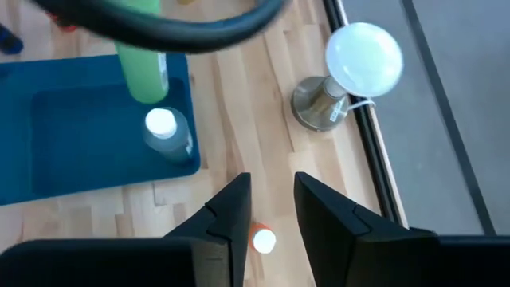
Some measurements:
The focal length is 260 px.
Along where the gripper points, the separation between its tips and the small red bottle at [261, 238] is 151 mm.
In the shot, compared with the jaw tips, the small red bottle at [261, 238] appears lower.
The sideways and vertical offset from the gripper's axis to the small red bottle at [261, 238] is 1 mm left and 159 mm down.
